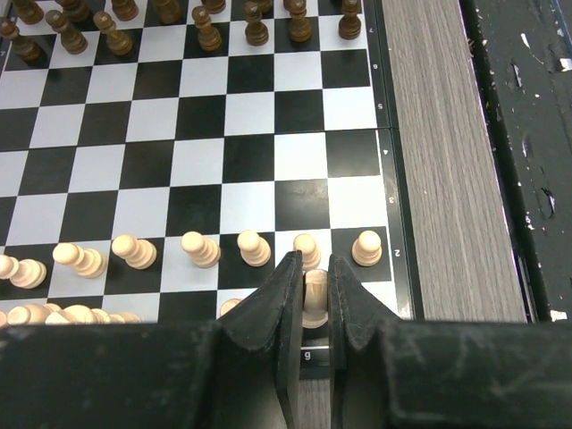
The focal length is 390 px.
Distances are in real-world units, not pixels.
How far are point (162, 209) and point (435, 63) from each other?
0.693ft

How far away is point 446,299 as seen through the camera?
212mm

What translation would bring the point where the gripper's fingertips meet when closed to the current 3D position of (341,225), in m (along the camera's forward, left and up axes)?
(0.069, -0.022, 0.012)

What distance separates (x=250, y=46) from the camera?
27.0 centimetres

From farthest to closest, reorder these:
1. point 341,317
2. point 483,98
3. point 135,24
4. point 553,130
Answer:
point 135,24 → point 483,98 → point 553,130 → point 341,317

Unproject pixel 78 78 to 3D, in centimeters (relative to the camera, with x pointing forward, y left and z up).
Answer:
(27.7, 14.2, 9.4)

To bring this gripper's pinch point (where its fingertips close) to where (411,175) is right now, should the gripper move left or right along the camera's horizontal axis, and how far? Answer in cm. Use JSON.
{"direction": "right", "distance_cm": 7.0}

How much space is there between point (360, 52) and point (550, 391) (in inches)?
10.38

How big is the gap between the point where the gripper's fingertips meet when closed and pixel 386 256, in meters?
0.076

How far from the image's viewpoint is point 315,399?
0.203 metres

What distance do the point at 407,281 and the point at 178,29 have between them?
0.234m

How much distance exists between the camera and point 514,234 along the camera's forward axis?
223mm

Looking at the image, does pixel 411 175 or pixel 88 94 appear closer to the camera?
pixel 411 175

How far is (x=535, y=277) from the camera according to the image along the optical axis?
0.210 meters

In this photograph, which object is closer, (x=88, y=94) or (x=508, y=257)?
(x=508, y=257)

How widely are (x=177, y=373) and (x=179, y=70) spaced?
0.884 ft

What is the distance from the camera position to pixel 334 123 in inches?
9.51

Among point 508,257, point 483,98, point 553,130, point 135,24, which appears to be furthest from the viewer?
point 135,24

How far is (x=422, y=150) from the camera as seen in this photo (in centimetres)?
24.6

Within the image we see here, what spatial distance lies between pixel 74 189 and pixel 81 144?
0.032 meters

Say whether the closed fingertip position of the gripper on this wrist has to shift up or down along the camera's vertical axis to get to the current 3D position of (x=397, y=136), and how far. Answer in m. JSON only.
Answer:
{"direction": "up", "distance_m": 0.067}

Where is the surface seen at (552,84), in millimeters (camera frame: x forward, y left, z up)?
(251, -185, 90)

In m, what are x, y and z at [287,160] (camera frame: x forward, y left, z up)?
(0.236, -0.001, 0.033)

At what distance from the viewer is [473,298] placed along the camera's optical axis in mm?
211

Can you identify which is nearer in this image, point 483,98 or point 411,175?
point 411,175

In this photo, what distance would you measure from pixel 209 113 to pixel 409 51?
0.151 metres

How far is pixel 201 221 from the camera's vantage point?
229 mm
